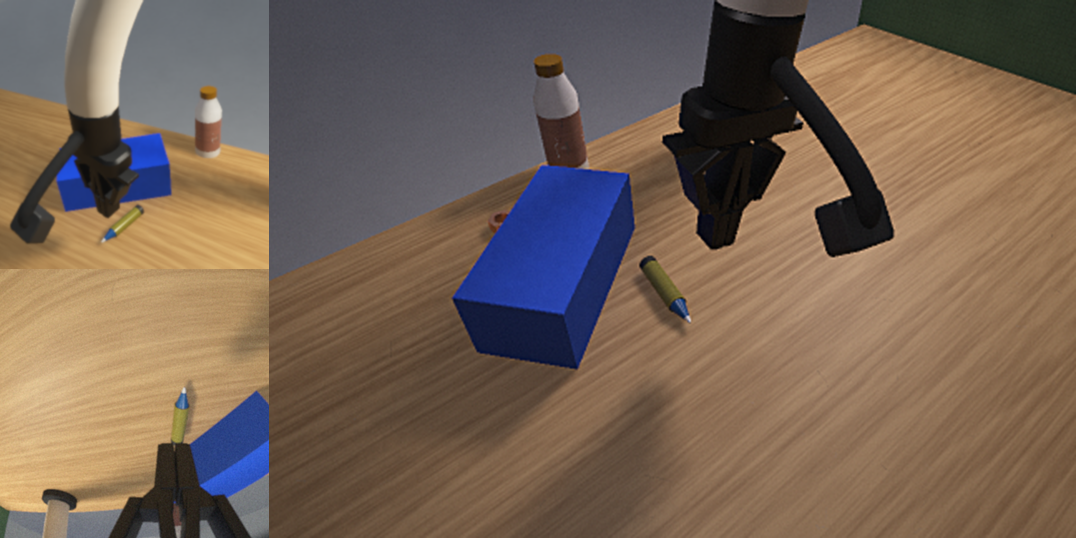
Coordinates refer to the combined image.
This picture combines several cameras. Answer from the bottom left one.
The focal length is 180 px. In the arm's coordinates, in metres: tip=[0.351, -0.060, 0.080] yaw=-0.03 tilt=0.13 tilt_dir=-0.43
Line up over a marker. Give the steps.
Marker: pixel (179, 418)
Going straight down, the gripper lands at: (158, 388)
Gap right in the picture ≈ 0.023 m
Gap up in the picture ≈ -0.032 m
Picture right, in the arm's axes = (cos(yaw), sin(yaw)) = (cos(-0.03), sin(-0.03)) = (1.000, -0.030)
Picture up, in the arm's axes = (-sin(yaw), cos(yaw)) = (0.030, 1.000)
Move = gap right · picture right + gap up · picture up = 0.023 · (1.000, -0.030) + (-0.032) · (0.030, 1.000) = (0.022, -0.033) m
New position = tip + move = (0.351, -0.060) + (0.022, -0.033) = (0.373, -0.093) m
Distance to move = √(0.022² + (-0.033)²) = 0.040 m
Lined up to begin with (within 0.02 m)? 0.040 ≥ 0.02, so no
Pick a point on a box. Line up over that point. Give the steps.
Box: pixel (241, 448)
Going straight down, the gripper lands at: (158, 388)
Gap right in the picture ≈ 0.093 m
Gap up in the picture ≈ -0.049 m
Picture right, in the arm's axes = (cos(yaw), sin(yaw)) = (cos(-0.03), sin(-0.03)) = (1.000, -0.030)
Picture up, in the arm's axes = (-sin(yaw), cos(yaw)) = (0.030, 1.000)
Move = gap right · picture right + gap up · picture up = 0.093 · (1.000, -0.030) + (-0.049) · (0.030, 1.000) = (0.092, -0.052) m
New position = tip + move = (0.351, -0.060) + (0.092, -0.052) = (0.443, -0.112) m
Distance to move = √(0.092² + (-0.052)²) = 0.106 m
Lined up to begin with (within 0.02 m)? 0.106 ≥ 0.02, so no
